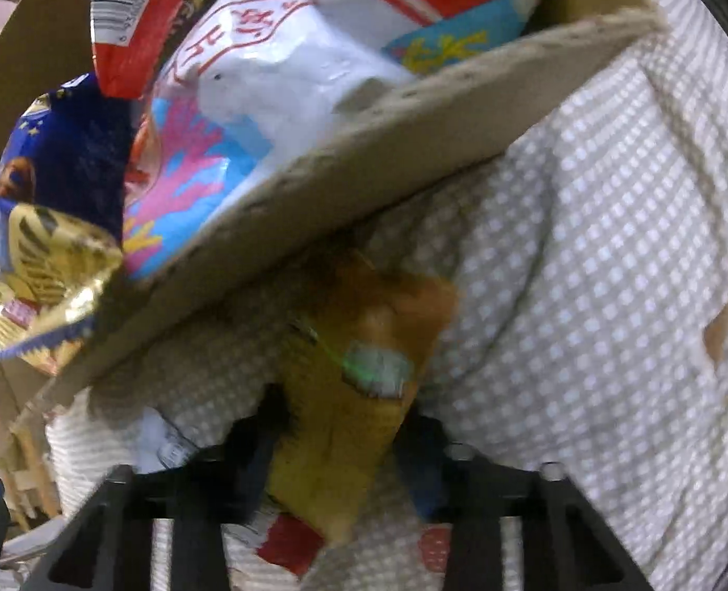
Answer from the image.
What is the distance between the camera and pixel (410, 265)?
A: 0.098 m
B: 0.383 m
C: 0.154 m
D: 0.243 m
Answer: A
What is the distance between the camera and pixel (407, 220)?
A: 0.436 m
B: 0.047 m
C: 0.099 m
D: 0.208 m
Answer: C
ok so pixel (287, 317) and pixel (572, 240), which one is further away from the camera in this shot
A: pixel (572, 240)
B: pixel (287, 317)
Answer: B
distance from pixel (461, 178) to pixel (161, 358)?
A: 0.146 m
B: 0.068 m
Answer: A
